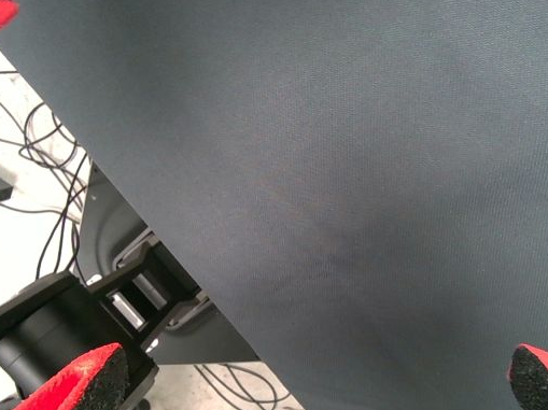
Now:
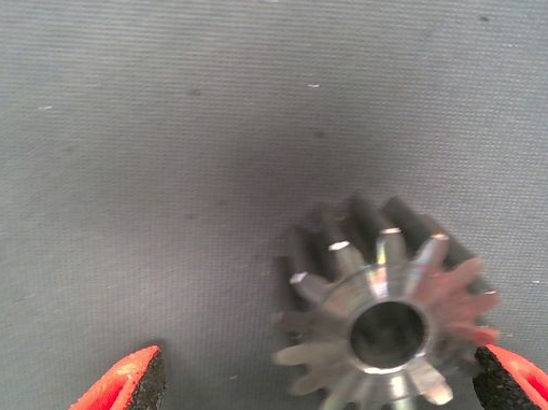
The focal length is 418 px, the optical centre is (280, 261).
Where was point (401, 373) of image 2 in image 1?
out of view
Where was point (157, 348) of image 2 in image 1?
on the gripper
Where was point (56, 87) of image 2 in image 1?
out of view
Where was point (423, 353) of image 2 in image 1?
out of view
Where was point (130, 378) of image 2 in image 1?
on the gripper
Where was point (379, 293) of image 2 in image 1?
out of view
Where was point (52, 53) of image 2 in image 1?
out of view
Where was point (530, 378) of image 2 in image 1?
on the gripper
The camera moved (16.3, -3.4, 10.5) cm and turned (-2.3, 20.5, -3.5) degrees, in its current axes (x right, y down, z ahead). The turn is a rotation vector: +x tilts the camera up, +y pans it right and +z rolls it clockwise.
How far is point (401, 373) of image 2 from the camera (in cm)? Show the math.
In image 1: out of view, so can't triangulate
Estimated depth ≈ 7.9 cm
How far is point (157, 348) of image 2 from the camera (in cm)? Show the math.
In image 1: it moves with the camera, so can't triangulate
Estimated depth ≈ 9.9 cm
